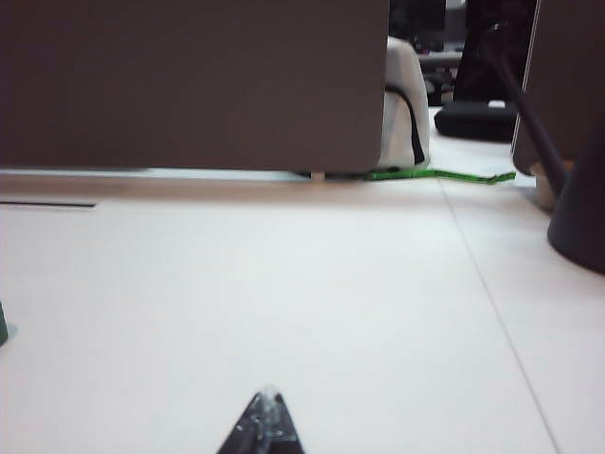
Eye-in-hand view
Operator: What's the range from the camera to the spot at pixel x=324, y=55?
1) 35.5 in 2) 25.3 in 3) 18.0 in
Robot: 2)
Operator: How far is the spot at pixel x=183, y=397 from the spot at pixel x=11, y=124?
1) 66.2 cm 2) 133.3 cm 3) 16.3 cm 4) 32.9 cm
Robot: 1)
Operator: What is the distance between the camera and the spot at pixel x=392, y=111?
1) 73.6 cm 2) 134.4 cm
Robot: 1)
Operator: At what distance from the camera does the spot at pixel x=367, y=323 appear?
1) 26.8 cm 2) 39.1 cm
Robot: 2)
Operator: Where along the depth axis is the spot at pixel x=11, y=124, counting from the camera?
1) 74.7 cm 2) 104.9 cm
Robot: 1)
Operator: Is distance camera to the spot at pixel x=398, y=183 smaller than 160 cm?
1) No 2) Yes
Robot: 2)
